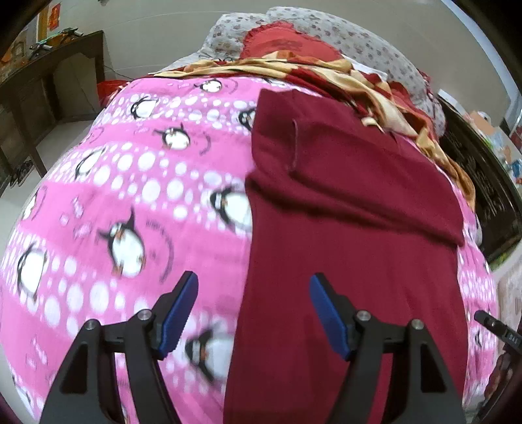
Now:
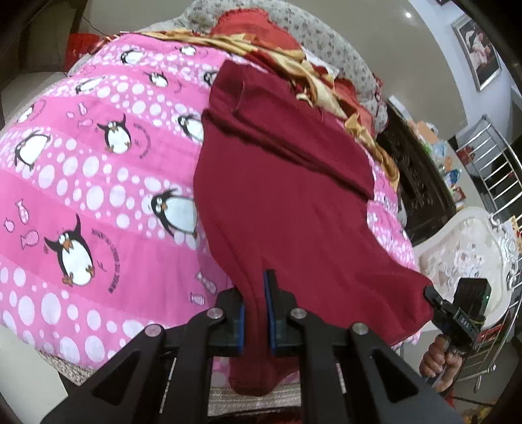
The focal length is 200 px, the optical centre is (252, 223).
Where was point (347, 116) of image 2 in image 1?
[417, 132]
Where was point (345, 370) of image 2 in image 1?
on the gripper
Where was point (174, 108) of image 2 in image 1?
[203, 181]
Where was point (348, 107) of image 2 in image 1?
[416, 120]
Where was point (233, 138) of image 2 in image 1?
[296, 215]
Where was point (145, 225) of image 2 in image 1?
[181, 377]
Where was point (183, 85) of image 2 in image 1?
[212, 138]
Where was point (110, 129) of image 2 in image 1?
[114, 237]
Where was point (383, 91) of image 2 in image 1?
[432, 87]
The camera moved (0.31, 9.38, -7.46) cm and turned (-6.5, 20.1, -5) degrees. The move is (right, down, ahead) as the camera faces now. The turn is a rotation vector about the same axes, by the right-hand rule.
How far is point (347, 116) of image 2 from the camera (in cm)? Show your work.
In image 1: (417, 132)
Lens distortion: too large to triangulate
Depth: about 51.9 cm
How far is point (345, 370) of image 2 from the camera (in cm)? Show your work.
In image 1: it moves with the camera, so can't triangulate
Depth: about 5.6 cm
